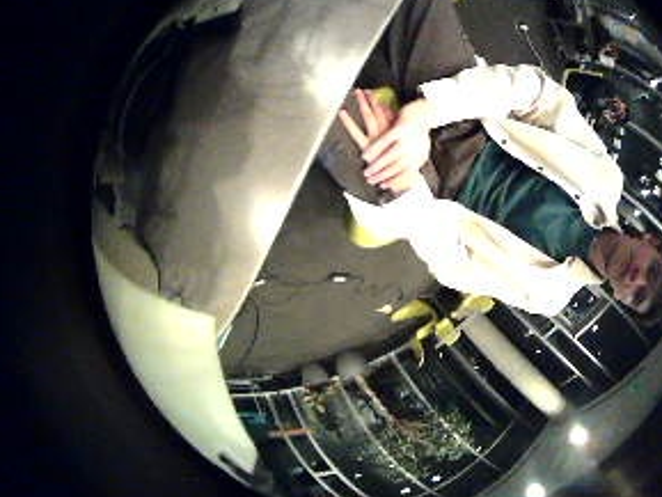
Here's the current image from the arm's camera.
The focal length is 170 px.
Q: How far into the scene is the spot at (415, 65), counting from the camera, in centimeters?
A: 18.2 centimeters
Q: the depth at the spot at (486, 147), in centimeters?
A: 22.1 centimeters
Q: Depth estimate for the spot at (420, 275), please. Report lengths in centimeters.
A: 188.4 centimeters
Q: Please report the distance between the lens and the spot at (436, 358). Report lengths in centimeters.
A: 361.4 centimeters
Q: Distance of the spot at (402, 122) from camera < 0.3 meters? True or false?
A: true
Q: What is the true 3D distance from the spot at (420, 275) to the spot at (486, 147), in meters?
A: 1.898 meters
